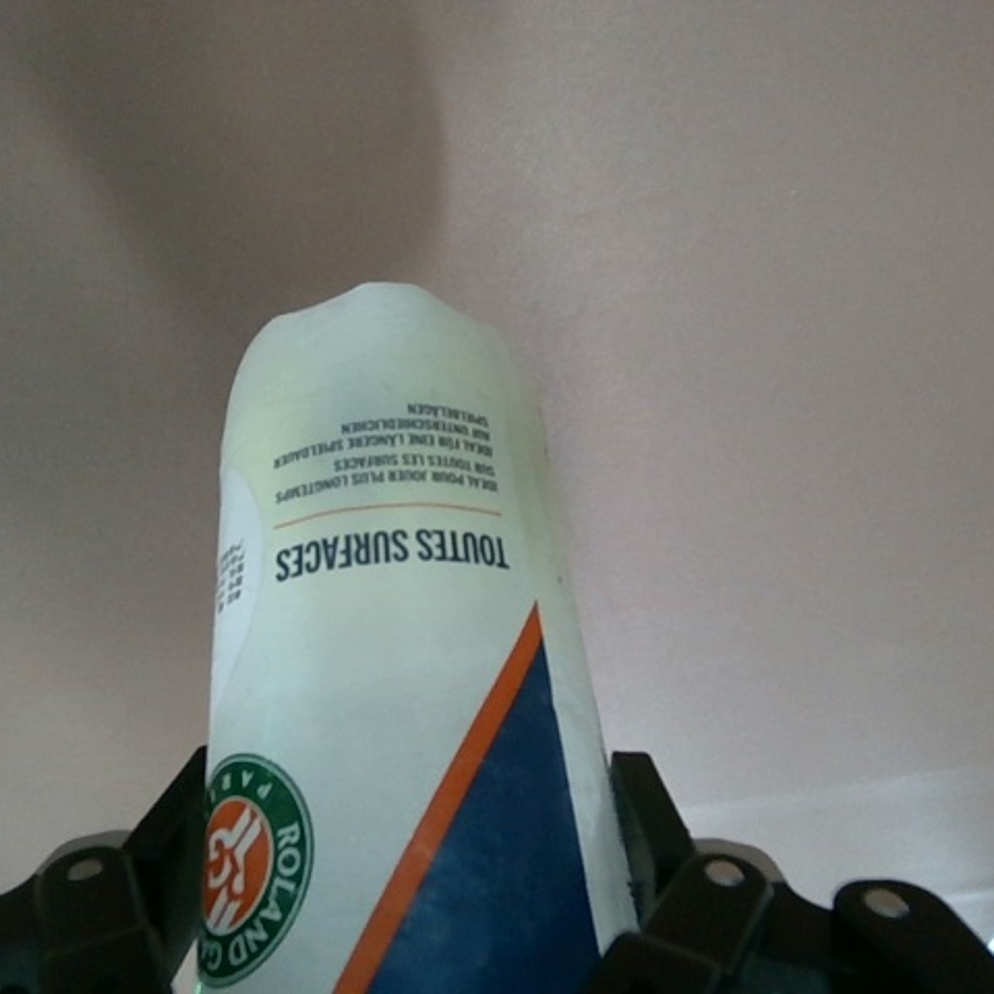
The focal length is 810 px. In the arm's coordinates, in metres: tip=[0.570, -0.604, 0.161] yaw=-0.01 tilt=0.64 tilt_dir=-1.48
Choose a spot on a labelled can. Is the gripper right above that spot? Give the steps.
Labelled can: at (415, 837)
Spot straight below the gripper: (404, 370)
Gap right in the picture ≈ 0.000 m
Gap up in the picture ≈ 0.050 m (measured parallel to the ground, though from here the point appears below the landing spot)
Picture right, in the arm's axes = (cos(yaw), sin(yaw)) = (cos(-0.01), sin(-0.01)) = (1.000, -0.010)
Picture up, in the arm's axes = (-sin(yaw), cos(yaw)) = (0.010, 1.000)
Move = gap right × picture right + gap up × picture up = 0.000 × (1.000, -0.010) + 0.050 × (0.010, 1.000) = (0.001, 0.050) m
Goal = tip + move = (0.570, -0.604) + (0.001, 0.050) = (0.571, -0.554) m
Length of the move = √(0.001² + 0.050²) = 0.050 m
Lined up (within 0.02 m)? 0.050 ≥ 0.02, so no
